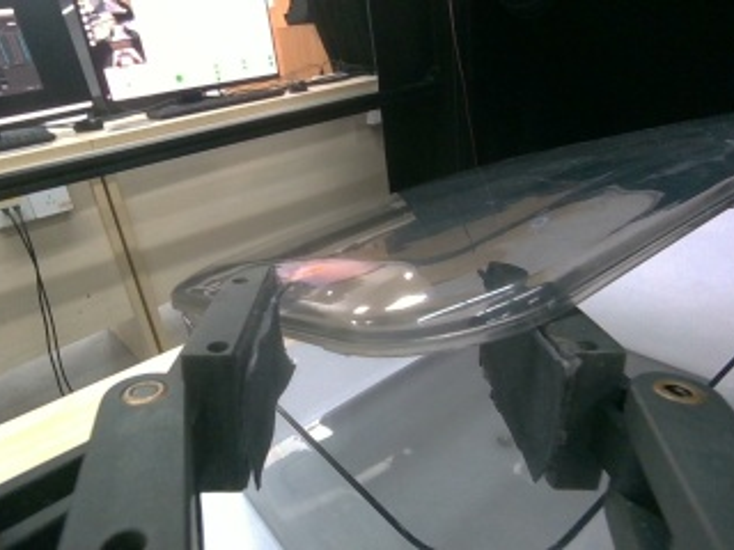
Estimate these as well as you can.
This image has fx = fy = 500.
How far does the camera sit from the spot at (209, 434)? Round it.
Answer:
3 inches.
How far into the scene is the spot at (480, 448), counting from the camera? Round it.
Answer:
10 inches.
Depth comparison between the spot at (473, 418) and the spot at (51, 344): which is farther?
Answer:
The spot at (51, 344).
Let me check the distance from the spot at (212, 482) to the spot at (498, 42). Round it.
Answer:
57 inches.
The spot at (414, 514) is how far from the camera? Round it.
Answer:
8 inches.
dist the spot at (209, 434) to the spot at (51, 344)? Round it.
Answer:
55 inches.
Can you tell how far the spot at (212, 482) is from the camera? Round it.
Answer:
3 inches.
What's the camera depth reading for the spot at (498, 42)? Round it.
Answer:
52 inches.
